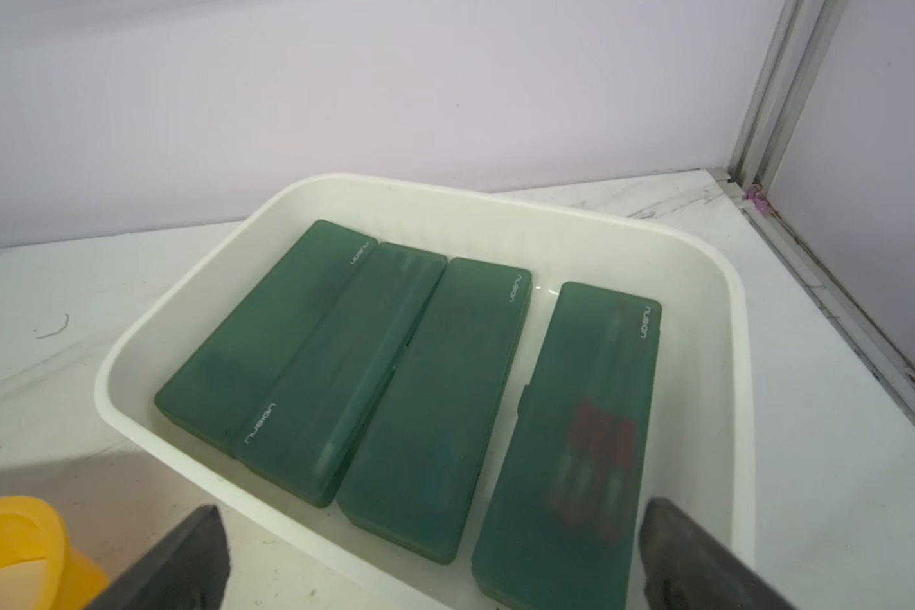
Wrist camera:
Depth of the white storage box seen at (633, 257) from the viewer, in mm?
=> 306
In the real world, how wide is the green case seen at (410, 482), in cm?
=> 7.0
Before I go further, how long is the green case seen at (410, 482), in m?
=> 0.196
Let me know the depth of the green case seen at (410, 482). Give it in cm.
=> 24.3
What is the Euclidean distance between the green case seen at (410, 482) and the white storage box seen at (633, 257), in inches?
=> 8.1
